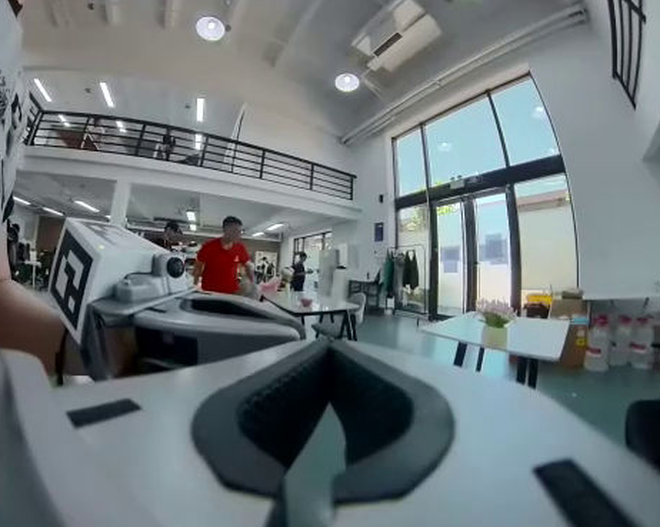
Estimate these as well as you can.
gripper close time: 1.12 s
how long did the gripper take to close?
The gripper took 1.12 s to close.
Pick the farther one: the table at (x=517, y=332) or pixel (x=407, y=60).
pixel (x=407, y=60)
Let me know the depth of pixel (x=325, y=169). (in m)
5.22 m
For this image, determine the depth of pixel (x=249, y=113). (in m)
4.22 m
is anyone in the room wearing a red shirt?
Yes, one man is
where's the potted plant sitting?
On the white table
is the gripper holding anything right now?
No, nothing between the jaws
